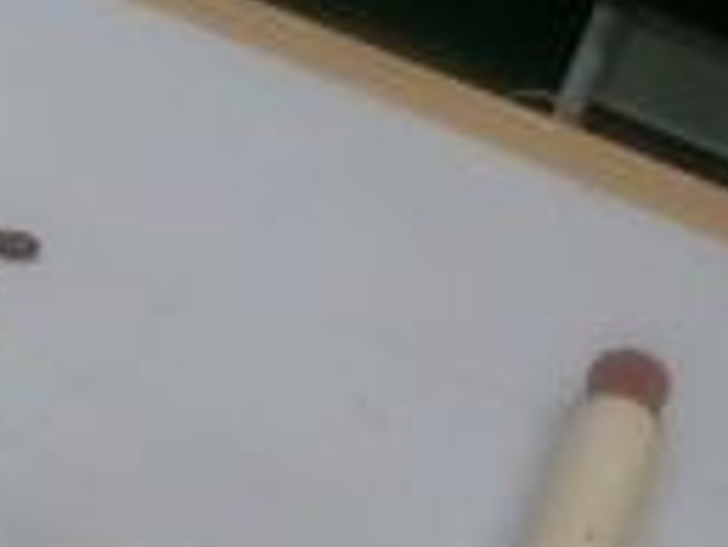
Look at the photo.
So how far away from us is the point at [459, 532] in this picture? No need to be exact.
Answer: approx. 0.29 meters
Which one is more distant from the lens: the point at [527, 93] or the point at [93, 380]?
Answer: the point at [527, 93]
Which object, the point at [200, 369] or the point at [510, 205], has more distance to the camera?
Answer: the point at [510, 205]
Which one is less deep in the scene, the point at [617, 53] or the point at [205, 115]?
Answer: the point at [205, 115]
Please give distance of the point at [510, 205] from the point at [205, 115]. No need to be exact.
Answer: approx. 0.11 meters
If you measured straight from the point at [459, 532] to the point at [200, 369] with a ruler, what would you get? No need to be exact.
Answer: approx. 0.08 meters
